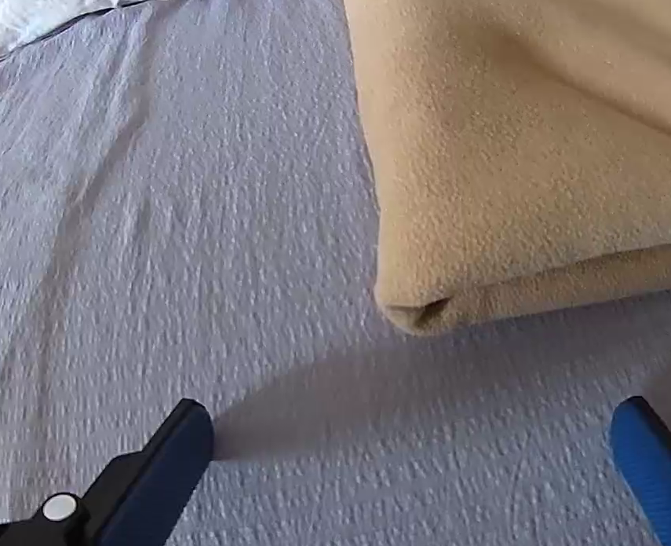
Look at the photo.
From the camera, how far is the surface at (627, 294) in cm? Digits only.
10.8
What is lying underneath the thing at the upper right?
A wrinkled greyish-purple cloth
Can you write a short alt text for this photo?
A gripper with blue fingers reaches toward folded tan fabric on a crinkled grey-lilac cloth.
From the camera, how far is the surface at (99, 218) in cm? Digits only.
16.0
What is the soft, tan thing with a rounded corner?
A piece of folded fleecy fabric
